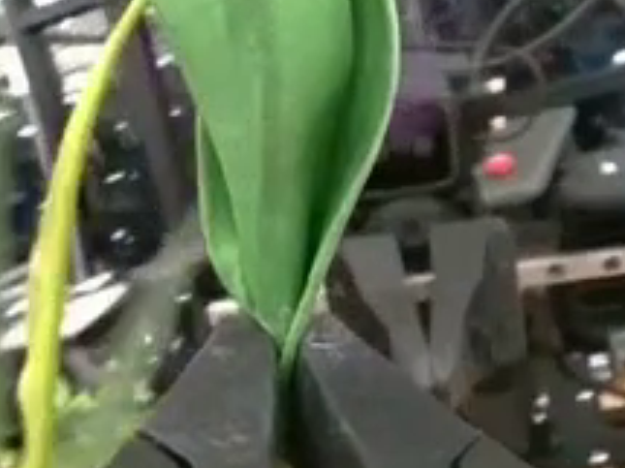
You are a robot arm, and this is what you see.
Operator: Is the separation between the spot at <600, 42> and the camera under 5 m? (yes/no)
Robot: yes
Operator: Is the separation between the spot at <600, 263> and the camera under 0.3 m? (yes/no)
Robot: no
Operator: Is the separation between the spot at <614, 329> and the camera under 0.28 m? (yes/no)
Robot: no
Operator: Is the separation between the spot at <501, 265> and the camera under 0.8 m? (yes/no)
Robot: yes
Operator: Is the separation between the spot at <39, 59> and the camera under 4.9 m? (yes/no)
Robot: yes
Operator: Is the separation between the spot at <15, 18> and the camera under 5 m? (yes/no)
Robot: yes
